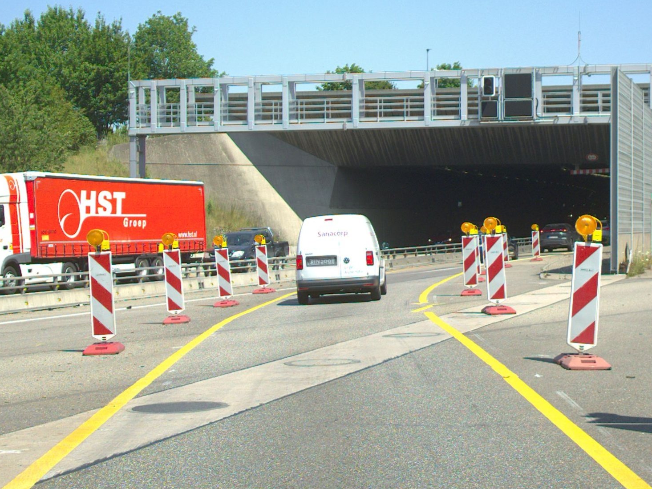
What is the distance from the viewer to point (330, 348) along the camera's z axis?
17.9 meters

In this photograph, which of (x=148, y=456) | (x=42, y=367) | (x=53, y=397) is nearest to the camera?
(x=148, y=456)

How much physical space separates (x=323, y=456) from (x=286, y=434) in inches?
32.3

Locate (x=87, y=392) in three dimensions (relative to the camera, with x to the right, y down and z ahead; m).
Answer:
(-2.16, 1.33, 13.84)

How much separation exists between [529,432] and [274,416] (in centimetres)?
199

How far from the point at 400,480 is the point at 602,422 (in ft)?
9.88

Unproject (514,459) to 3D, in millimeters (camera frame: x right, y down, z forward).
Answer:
(1187, 1344, 9591)

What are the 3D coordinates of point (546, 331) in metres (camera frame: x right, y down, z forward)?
(2.88, 1.13, 19.91)

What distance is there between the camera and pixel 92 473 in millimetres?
8891

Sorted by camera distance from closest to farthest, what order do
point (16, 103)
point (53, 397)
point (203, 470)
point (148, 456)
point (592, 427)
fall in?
point (203, 470) < point (148, 456) < point (592, 427) < point (53, 397) < point (16, 103)

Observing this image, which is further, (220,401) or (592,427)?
(220,401)

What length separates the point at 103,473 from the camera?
8909 mm

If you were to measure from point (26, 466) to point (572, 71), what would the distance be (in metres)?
66.5

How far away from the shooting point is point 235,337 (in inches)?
818

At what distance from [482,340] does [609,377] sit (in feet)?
13.3

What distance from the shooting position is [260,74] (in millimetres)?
76480

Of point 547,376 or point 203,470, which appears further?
point 547,376

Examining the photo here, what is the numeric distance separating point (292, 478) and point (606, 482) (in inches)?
71.3

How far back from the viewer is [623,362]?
15896 mm

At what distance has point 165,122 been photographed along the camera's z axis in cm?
7809

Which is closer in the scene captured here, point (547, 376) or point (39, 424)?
point (39, 424)

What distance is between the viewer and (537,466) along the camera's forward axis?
926 cm

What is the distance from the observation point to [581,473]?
356 inches
